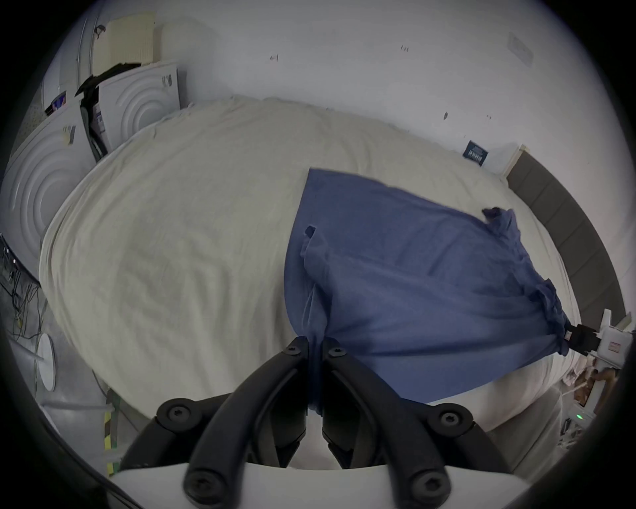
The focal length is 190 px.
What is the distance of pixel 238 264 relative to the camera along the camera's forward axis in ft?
0.630

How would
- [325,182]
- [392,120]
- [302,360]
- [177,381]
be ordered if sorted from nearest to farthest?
[302,360], [177,381], [325,182], [392,120]

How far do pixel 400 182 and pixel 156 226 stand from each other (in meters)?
0.437

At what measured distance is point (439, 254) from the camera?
0.808 ft

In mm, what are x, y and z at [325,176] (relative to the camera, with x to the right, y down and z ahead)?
(12, -135, 305)

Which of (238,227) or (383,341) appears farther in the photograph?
(238,227)

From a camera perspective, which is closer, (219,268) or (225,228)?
(219,268)

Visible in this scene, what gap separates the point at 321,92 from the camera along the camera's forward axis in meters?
0.759

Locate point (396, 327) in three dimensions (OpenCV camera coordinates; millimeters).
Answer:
(81, 75, 177)

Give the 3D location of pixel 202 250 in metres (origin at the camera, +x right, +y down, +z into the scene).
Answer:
(-0.135, -0.006, 0.193)

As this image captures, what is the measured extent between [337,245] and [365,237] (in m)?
0.044

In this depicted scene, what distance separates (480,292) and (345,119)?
2.375ft

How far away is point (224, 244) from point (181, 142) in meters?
0.399

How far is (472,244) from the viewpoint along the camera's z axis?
0.278m

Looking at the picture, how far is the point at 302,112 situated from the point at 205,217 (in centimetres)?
61.7

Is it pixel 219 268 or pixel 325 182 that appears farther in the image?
pixel 325 182

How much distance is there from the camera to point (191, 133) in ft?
1.256

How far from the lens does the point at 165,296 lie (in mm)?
155

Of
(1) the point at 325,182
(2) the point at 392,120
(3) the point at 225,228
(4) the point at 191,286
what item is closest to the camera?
(4) the point at 191,286

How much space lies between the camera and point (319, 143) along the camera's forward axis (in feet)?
1.285

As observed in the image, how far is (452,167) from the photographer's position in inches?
21.05

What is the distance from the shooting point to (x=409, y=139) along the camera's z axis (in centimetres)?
63.8

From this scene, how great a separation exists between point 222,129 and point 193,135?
0.083m
